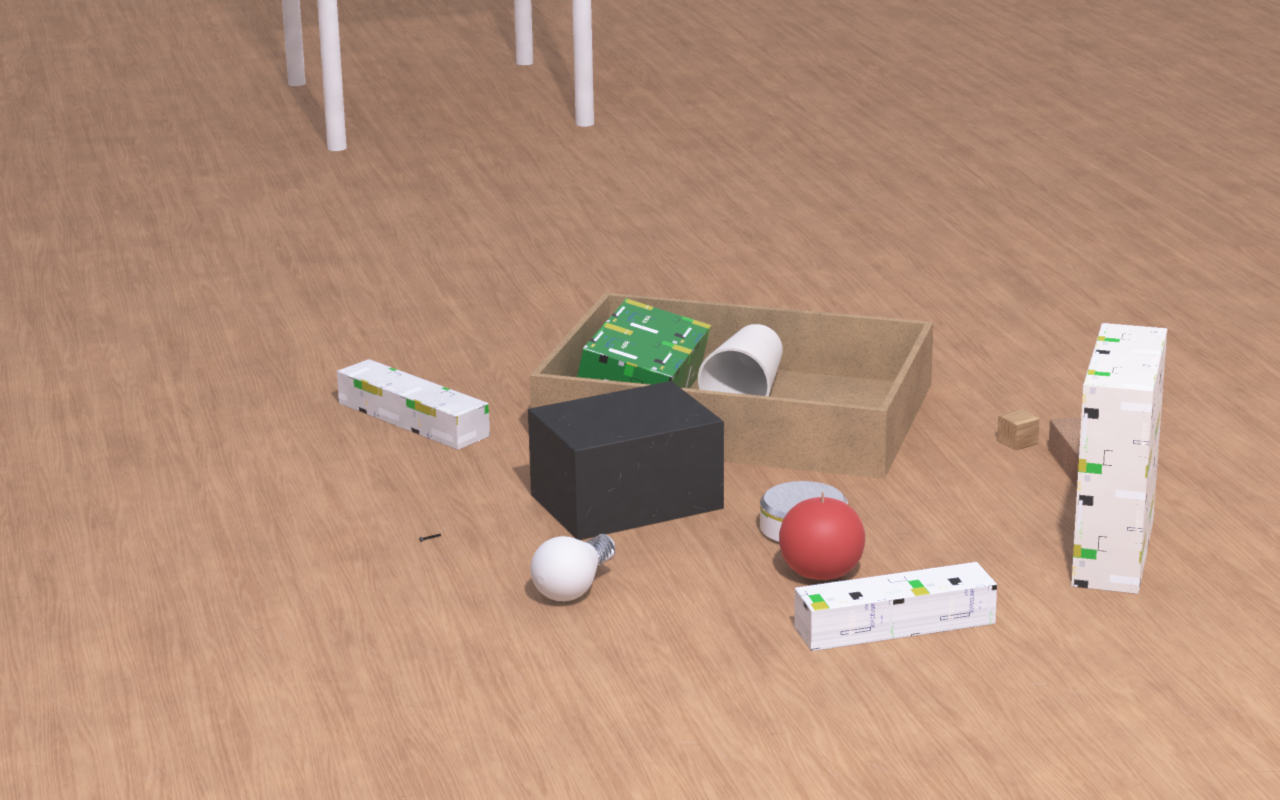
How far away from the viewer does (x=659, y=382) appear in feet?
8.37

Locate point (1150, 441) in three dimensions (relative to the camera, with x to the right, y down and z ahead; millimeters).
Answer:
(460, 37, 2170)

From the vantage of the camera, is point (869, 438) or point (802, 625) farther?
point (869, 438)

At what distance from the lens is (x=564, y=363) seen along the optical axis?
2614 mm

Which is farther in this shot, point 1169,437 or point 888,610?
point 1169,437

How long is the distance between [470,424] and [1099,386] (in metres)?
0.71

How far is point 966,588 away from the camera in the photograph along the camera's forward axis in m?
2.14

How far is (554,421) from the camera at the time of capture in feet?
7.75

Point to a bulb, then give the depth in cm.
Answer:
(569,565), 218.5 cm

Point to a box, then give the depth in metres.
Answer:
(414,404), 2.567 metres

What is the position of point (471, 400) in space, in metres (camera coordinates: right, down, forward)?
(-0.179, 0.001, 2.561)

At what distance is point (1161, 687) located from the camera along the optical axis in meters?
2.05

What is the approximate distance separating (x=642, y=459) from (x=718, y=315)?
424 millimetres

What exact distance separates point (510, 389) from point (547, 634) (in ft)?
1.90

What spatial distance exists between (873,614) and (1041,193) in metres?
1.32

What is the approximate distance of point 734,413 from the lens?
8.123 ft

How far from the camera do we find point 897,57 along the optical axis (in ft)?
13.09

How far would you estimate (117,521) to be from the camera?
7.845 ft

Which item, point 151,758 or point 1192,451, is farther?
point 1192,451
